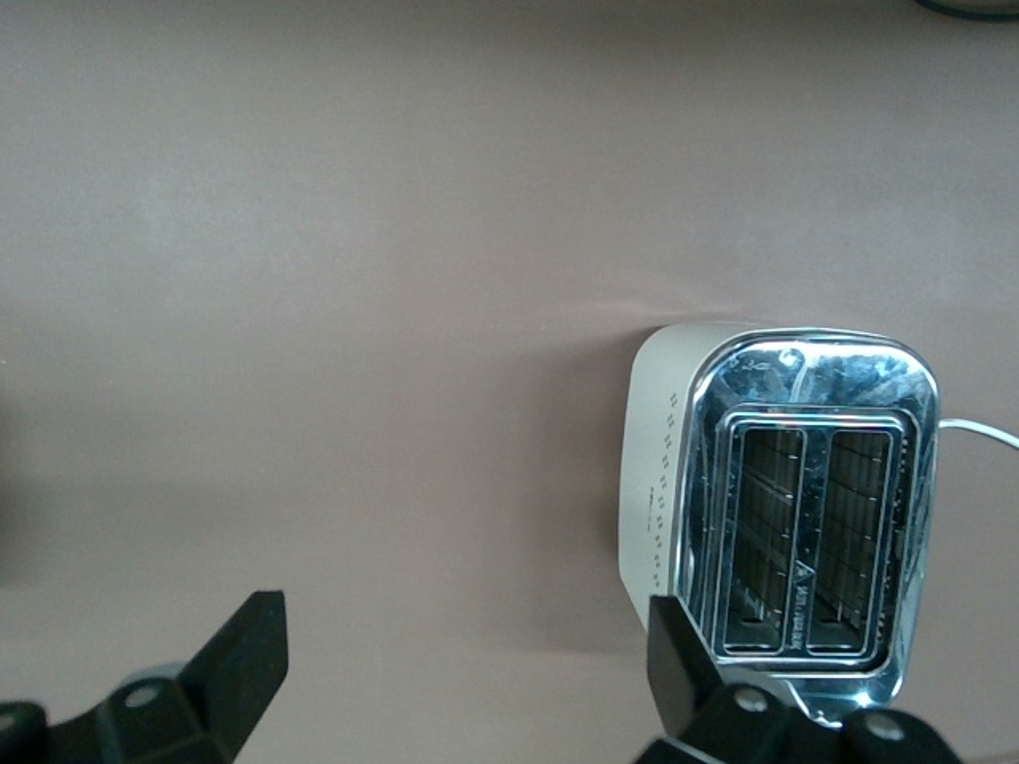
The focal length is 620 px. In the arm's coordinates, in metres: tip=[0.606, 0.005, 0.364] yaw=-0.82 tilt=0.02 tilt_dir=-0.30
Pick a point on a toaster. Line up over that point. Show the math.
Toaster: pixel (776, 481)
Going straight down, the gripper lands at: (487, 410)
Error right in the image ≈ 0.180 m
Error up in the image ≈ -0.026 m
Image right, in the arm's axes = (cos(yaw), sin(yaw)) = (cos(-0.82), sin(-0.82)) = (0.682, -0.731)
Image up, in the arm's axes = (-sin(yaw), cos(yaw)) = (0.731, 0.682)
Move = error right × image right + error up × image up = 0.180 × (0.682, -0.731) + (-0.026) × (0.731, 0.682) = (0.104, -0.149) m
New position = tip + move = (0.606, 0.005) + (0.104, -0.149) = (0.710, -0.144) m
Distance to move = √(0.104² + (-0.149)²) = 0.182 m
Already lined up (within 0.02 m)? 0.182 ≥ 0.02, so no
